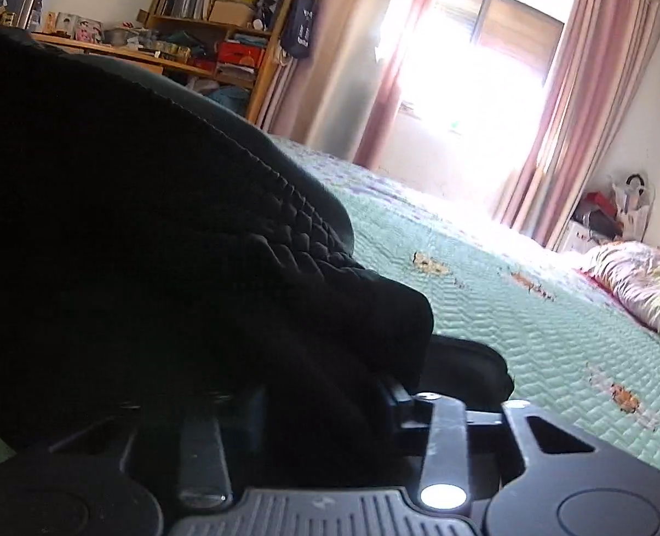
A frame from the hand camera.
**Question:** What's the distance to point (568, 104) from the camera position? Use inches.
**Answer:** Maybe 82.0 in.

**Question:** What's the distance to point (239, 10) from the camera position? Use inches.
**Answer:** Maybe 83.5 in.

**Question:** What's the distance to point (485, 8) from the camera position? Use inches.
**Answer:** Maybe 105.9 in.

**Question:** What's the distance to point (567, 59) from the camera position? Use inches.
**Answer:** Maybe 79.4 in.

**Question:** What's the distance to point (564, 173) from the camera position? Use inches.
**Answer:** Maybe 85.8 in.

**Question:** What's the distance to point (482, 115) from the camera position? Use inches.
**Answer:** Maybe 96.3 in.

